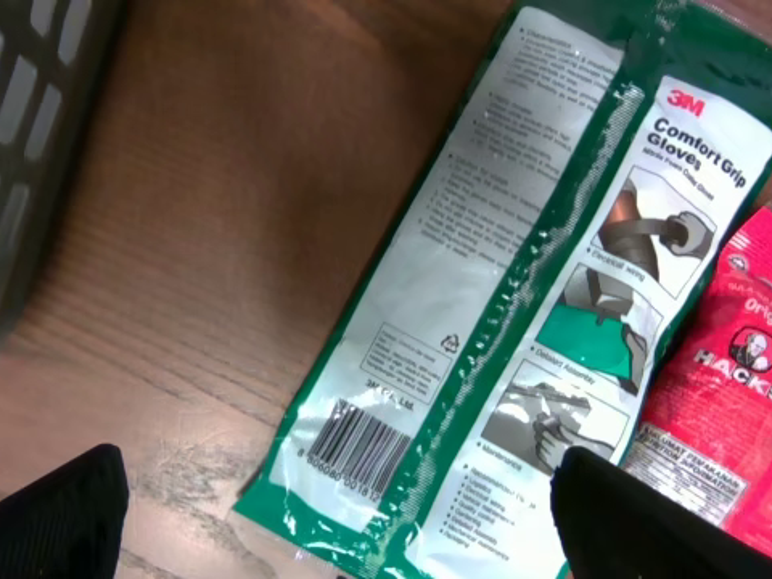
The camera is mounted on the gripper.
gripper translation to the green glove package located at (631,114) (millimeters):
129 to the right, 42 up, 166 forward
tool tip to the red snack bag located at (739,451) (millimeters):
203
